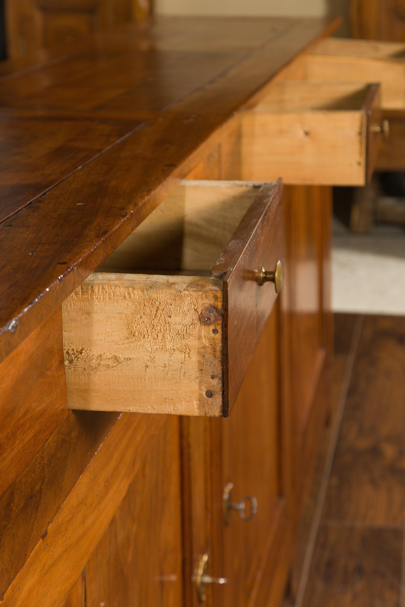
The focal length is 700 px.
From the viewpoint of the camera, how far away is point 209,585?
95cm

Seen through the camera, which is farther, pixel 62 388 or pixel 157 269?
pixel 157 269

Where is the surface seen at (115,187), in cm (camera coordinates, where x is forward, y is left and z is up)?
(59, 7, 10)

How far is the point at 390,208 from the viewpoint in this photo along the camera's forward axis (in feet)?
13.3

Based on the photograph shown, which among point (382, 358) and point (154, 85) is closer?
point (154, 85)

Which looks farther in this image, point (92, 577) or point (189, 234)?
point (189, 234)

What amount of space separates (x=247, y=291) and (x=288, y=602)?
4.30 ft

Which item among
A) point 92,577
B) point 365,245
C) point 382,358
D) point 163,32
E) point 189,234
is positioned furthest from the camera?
point 365,245

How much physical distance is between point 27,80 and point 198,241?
555mm

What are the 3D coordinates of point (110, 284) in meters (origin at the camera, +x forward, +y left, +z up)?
(0.50, 0.07, 0.01)

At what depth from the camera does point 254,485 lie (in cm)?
129

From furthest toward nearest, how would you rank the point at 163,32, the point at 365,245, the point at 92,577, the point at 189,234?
1. the point at 365,245
2. the point at 163,32
3. the point at 189,234
4. the point at 92,577

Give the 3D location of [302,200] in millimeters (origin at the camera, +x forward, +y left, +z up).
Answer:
(1612, -230, 236)

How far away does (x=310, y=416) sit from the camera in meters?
1.92

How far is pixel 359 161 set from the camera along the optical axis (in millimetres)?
1033

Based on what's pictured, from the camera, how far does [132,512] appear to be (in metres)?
0.69

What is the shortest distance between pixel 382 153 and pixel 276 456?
8.52 feet

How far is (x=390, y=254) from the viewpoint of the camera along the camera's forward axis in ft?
12.6

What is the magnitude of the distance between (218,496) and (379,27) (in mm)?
3120

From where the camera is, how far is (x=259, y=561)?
135cm

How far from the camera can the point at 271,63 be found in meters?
1.27

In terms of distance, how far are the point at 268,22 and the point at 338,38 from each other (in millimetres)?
354

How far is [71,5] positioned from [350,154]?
313cm
